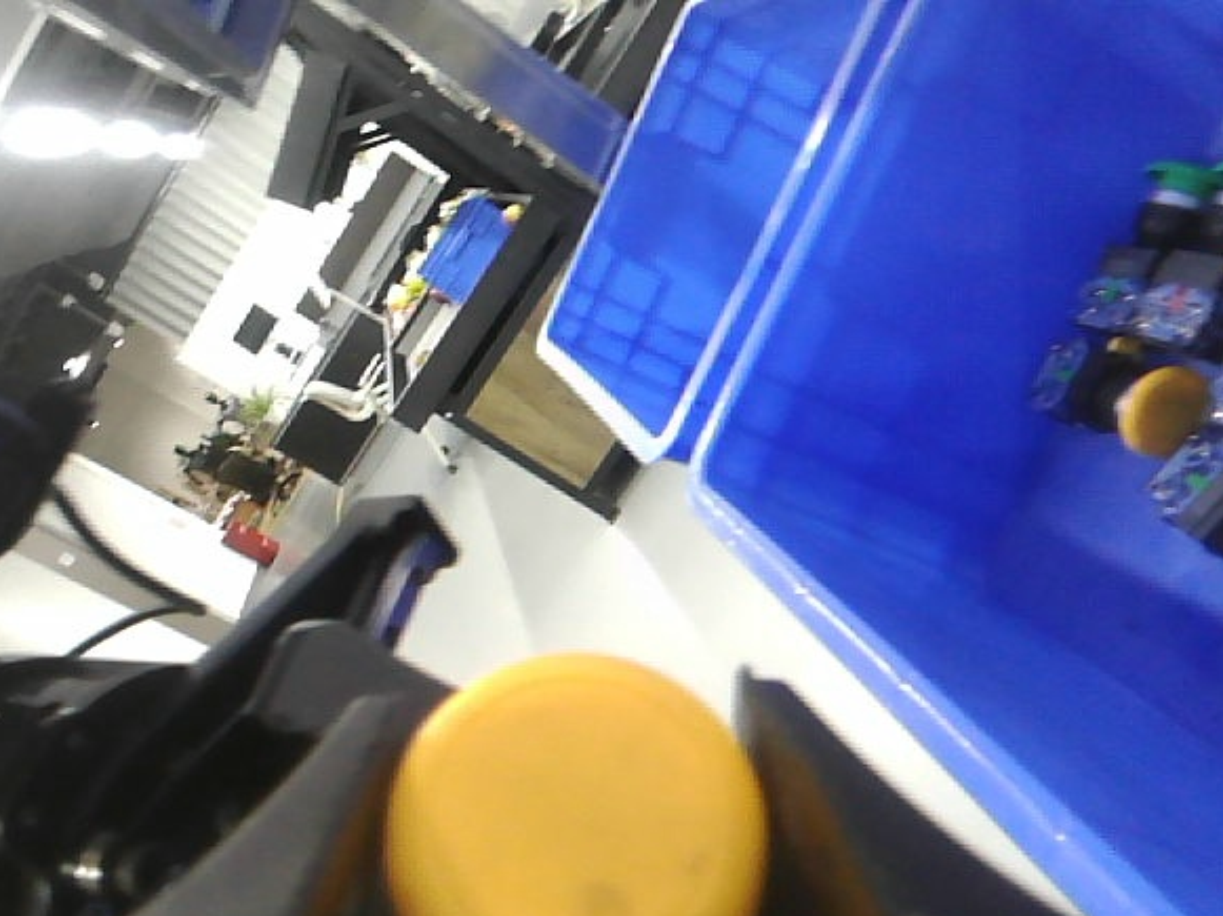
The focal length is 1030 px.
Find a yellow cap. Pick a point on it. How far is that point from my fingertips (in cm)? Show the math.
Where the fingertips would meet: at (580, 765), depth ~ 11.7 cm
Yellow cap: at (577, 826), depth ~ 10.0 cm
Ahead = object depth - fingertip depth = 10.0 - 11.7 = -1.7 cm
Right of the fingertips ~ -0.1 cm
Down from the fingertips ~ 0.1 cm
Distance = sqrt(ahead**2 + right**2 + down**2) = sqrt((-1.7)**2 + (-0.1)**2 + 0.1**2) = 1.7 cm
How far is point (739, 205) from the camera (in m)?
0.900
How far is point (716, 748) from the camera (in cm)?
10.5
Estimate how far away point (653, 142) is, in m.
0.878
